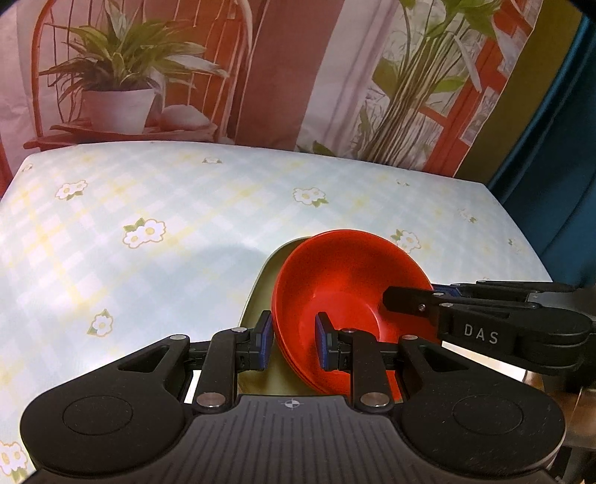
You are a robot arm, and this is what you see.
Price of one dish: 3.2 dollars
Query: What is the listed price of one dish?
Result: The listed price of one dish is 3.2 dollars.
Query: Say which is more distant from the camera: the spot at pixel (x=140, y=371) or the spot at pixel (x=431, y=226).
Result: the spot at pixel (x=431, y=226)
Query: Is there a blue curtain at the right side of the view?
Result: Yes, a blue curtain hangs at the right side.
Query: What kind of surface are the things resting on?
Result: A table with a floral checked tablecloth
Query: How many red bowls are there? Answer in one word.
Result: One
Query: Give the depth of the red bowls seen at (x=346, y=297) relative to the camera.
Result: 0.208 m
